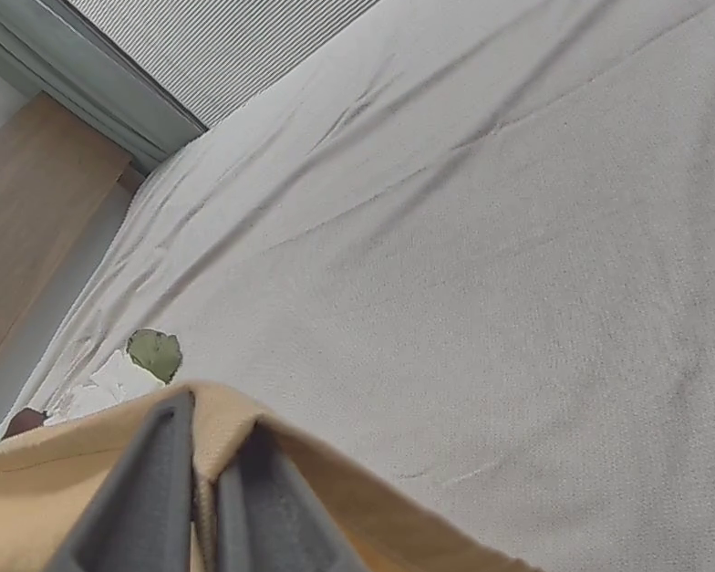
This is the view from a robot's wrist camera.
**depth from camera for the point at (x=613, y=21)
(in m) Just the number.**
0.420

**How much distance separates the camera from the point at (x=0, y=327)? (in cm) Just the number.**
95.3

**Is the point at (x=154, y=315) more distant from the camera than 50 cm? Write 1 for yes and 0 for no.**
1

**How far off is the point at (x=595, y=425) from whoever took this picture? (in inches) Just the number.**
10.8

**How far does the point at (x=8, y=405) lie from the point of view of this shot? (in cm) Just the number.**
96.0

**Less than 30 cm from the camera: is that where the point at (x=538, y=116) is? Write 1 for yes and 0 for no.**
0

